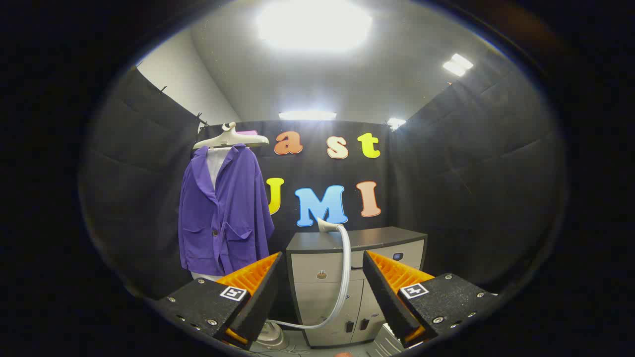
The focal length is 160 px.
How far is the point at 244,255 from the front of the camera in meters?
0.458

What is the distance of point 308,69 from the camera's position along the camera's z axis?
185.5cm

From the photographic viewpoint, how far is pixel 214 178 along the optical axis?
532mm

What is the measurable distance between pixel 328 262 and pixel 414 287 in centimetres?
46.2

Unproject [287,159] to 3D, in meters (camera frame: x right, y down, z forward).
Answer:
(-0.264, -0.223, 1.213)

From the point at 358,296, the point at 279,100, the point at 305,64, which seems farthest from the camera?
the point at 279,100

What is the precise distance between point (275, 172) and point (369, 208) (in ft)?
2.458

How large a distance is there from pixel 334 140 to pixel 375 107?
225.2 cm

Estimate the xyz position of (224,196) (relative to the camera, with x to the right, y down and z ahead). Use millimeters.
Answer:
(-350, 48, 506)

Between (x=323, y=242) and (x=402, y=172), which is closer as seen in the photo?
(x=323, y=242)

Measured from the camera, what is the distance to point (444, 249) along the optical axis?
0.643 m

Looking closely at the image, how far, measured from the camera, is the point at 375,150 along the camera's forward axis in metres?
1.241

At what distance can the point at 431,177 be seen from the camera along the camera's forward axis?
2.720 ft

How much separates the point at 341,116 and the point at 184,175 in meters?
3.326

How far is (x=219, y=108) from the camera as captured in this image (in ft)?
6.999

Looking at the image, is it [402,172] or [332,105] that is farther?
[332,105]

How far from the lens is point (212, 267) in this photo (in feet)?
1.353

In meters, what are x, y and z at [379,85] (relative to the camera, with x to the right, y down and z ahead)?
(0.965, -1.921, 2.131)

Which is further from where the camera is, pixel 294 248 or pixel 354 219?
pixel 354 219

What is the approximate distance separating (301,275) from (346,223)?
0.665m

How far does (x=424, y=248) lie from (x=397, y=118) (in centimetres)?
352.5

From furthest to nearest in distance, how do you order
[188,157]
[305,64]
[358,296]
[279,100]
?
1. [279,100]
2. [305,64]
3. [188,157]
4. [358,296]

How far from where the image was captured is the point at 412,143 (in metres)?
0.996
